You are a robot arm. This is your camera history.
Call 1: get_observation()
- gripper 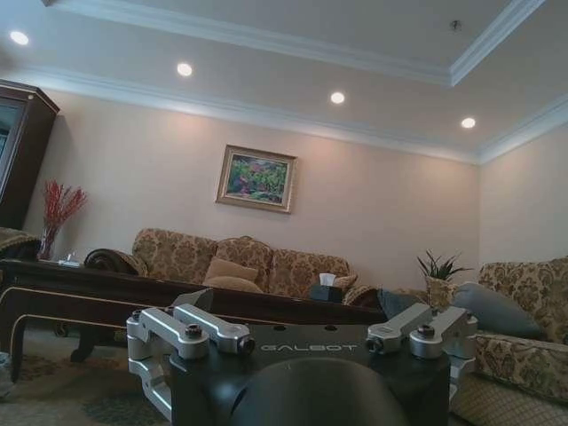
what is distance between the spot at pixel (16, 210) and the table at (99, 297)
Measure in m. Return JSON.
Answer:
{"result_m": 2.61}
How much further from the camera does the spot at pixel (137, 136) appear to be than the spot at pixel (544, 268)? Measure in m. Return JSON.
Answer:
{"result_m": 1.63}
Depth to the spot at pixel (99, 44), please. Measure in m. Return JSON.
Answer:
{"result_m": 3.20}
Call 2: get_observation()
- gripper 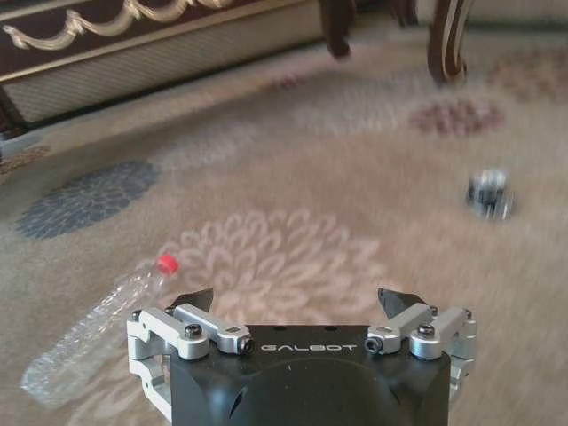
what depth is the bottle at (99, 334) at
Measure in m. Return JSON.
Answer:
{"result_m": 0.45}
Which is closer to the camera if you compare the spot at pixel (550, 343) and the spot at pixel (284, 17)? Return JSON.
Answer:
{"result": "spot at pixel (550, 343)"}
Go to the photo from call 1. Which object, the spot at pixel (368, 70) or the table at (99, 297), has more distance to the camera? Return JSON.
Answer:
{"result": "spot at pixel (368, 70)"}
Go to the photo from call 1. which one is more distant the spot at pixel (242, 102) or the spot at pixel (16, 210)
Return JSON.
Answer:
{"result": "spot at pixel (242, 102)"}
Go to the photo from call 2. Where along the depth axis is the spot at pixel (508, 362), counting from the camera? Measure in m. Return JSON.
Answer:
{"result_m": 0.33}
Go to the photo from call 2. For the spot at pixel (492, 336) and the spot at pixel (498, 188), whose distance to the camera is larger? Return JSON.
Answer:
{"result": "spot at pixel (498, 188)"}
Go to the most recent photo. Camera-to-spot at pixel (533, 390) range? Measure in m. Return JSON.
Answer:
{"result_m": 0.30}
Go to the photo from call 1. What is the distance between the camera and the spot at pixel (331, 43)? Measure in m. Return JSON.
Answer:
{"result_m": 2.97}
